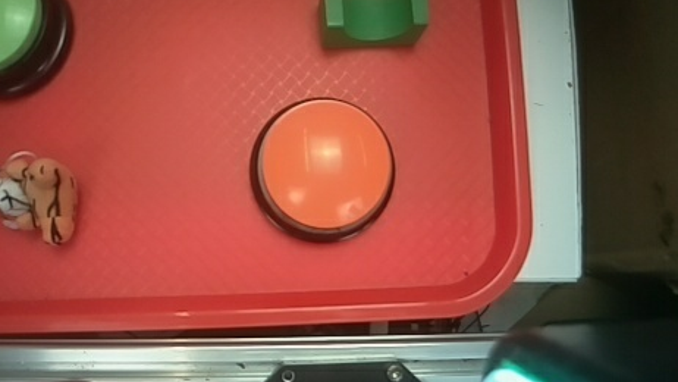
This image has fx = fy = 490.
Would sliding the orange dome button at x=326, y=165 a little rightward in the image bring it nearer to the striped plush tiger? no
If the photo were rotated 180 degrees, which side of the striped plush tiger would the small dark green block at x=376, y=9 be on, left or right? left
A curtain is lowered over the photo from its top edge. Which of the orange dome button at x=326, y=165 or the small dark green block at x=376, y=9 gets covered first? the small dark green block
